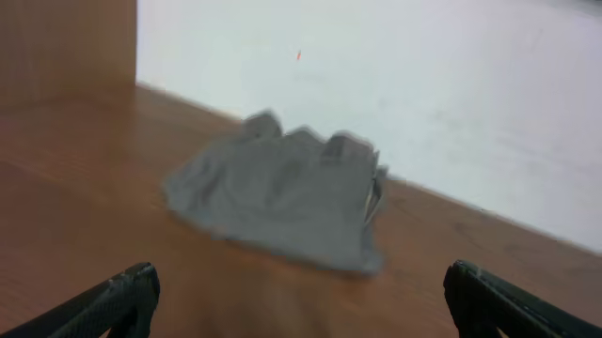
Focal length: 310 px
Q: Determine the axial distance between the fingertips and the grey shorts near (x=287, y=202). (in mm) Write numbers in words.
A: two hundred forty-six millimetres
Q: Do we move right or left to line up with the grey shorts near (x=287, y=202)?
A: left
